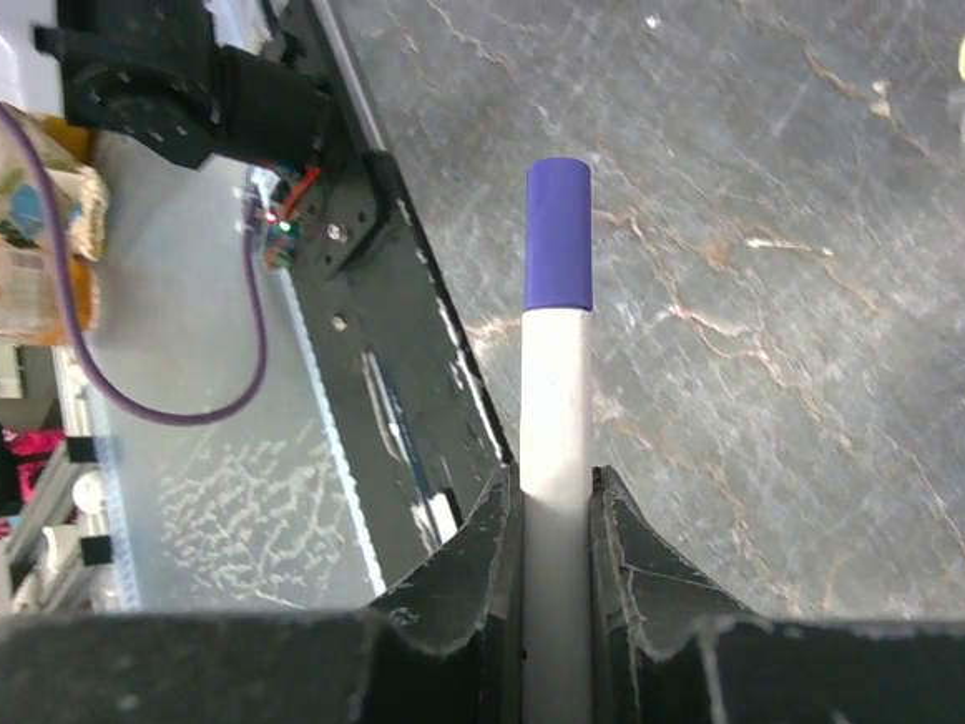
Hey, how wide's the stubby dark-blue plastic pen cap at <560, 175>? (in cm)

1.2 centimeters

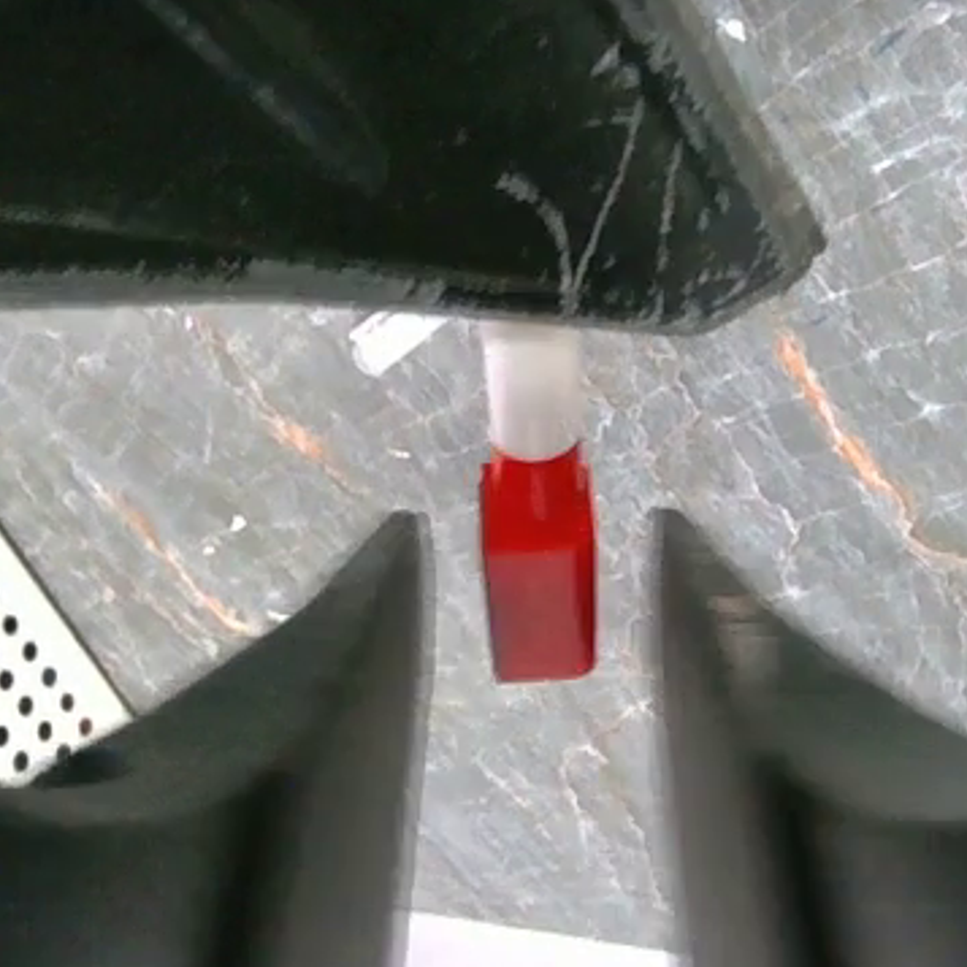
Hey, how wide's the red cap at <537, 518>? (in cm)

1.1 centimeters

